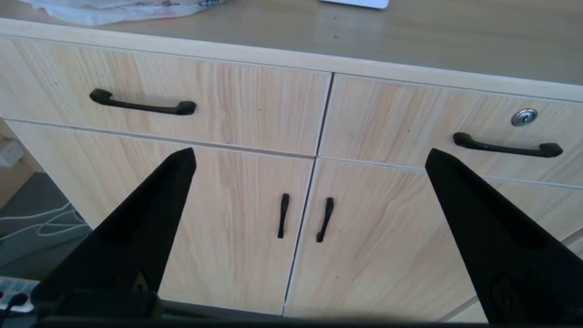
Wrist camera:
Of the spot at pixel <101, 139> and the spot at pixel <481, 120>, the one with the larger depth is the spot at pixel <101, 139>.
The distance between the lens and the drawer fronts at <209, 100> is 35.1 cm.
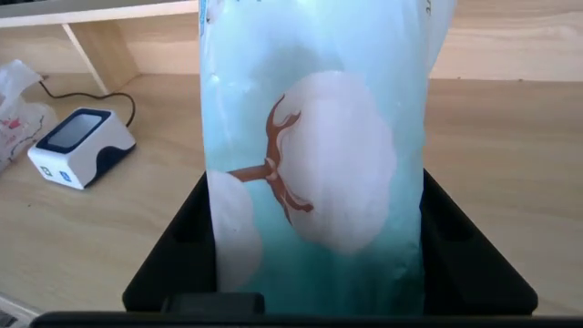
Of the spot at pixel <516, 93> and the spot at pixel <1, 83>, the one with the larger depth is the spot at pixel <1, 83>.
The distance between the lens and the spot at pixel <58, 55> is 78.5 cm.
